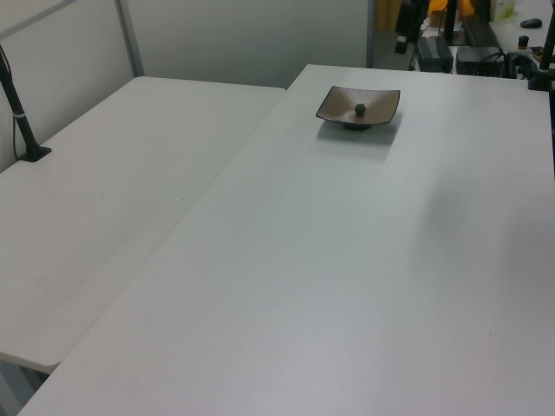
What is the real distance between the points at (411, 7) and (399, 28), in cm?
4.4
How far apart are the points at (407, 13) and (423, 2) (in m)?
0.082
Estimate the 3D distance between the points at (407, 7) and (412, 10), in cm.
1.2
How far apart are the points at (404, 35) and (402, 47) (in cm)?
2.3
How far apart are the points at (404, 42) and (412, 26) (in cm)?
3.4
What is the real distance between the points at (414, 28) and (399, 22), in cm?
12.1
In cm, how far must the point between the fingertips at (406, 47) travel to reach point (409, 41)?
4.4
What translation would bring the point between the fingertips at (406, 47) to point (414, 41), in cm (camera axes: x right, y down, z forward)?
2.6, -2.2, 2.8
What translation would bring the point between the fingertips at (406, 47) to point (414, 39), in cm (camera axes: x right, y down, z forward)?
2.4, -2.5, 2.8
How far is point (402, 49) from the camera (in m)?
1.068
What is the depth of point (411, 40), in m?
1.149
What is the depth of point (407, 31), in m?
1.029
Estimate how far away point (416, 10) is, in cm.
104.4
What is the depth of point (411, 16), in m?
1.017
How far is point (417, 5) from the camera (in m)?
1.036
